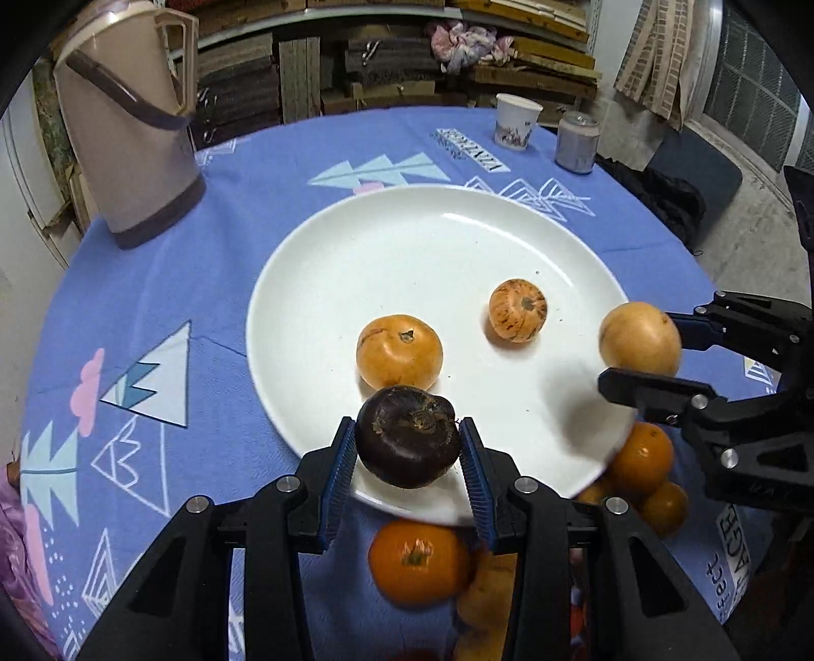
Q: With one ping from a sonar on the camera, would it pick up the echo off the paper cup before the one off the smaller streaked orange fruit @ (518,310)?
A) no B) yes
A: A)
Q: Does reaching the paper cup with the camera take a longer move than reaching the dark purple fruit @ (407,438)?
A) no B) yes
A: B)
